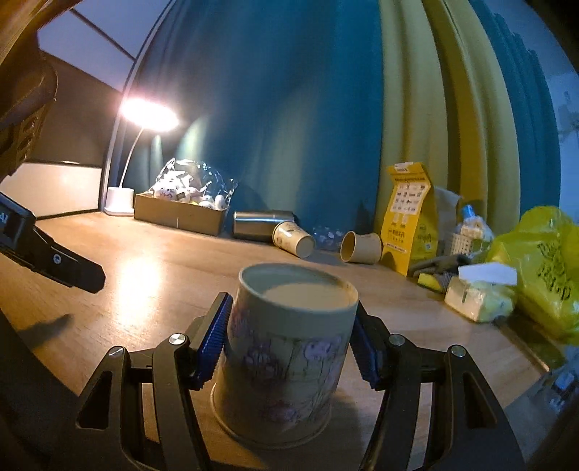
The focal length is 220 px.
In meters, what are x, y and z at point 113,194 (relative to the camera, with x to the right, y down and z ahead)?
(-0.502, -0.125, 0.492)

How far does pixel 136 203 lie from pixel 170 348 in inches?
22.40

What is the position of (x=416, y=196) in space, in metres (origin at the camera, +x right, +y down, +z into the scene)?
(0.297, -0.096, 0.449)

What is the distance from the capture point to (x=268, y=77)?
542 mm

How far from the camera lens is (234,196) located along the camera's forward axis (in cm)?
63.4

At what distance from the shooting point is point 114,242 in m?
0.299

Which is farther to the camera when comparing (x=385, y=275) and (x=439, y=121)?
(x=439, y=121)

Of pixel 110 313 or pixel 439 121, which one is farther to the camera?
pixel 439 121

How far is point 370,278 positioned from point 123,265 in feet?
1.367

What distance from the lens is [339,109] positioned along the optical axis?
22.52 inches

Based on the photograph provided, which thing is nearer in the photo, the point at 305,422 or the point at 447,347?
the point at 305,422

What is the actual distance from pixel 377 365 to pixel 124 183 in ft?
2.487

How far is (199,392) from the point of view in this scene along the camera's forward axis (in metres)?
0.102

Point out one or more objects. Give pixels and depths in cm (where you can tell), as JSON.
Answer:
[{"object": "paper cup", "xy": [289, 355], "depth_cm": 7.5}, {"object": "lit desk lamp", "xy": [119, 199], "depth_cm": 50.5}, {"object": "wooden table", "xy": [152, 261], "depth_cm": 27.6}, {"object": "yellow packet", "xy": [407, 217], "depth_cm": 45.9}, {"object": "tissue pack", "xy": [477, 297]}, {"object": "yellow bag", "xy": [546, 268]}]

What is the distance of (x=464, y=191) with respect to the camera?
21.83 inches

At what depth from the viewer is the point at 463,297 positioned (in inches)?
9.78

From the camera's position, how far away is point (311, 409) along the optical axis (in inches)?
3.13

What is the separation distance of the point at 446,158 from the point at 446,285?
0.495m
